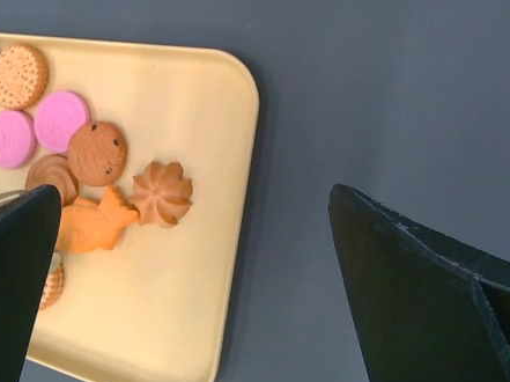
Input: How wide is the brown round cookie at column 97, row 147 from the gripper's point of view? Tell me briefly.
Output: Around 4.1 cm across.
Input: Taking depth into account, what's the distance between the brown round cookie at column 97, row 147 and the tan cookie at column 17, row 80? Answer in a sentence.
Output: I get 8.5 cm.
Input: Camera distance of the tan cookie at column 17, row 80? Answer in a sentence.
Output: It's 32.9 cm away.
